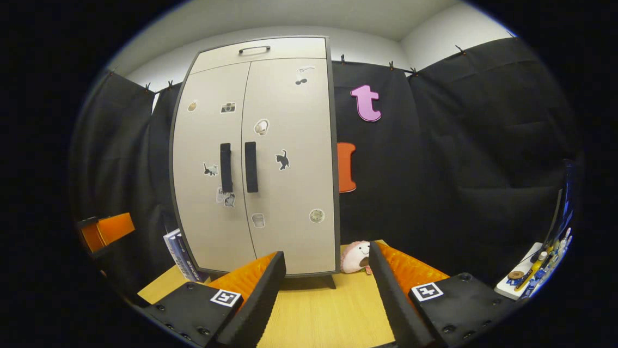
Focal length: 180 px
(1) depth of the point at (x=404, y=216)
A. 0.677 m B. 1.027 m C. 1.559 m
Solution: B
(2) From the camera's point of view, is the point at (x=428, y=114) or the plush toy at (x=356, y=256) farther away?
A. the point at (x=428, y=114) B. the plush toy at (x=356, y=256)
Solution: A
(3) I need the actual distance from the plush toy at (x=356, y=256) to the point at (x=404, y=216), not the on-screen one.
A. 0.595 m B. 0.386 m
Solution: A
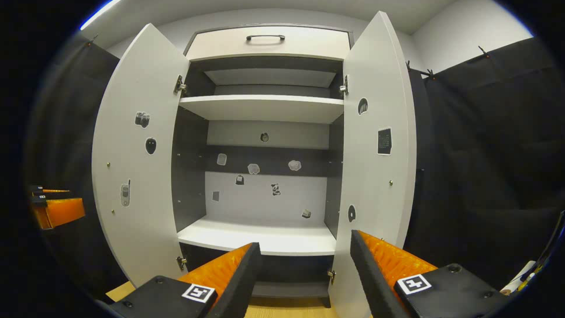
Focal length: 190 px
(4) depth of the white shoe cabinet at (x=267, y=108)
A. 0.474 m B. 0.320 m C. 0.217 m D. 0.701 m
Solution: B
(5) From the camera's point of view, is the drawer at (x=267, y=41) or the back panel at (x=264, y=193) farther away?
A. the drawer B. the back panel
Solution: B
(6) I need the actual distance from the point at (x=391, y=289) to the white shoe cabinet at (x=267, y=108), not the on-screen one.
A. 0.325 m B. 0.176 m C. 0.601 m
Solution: A
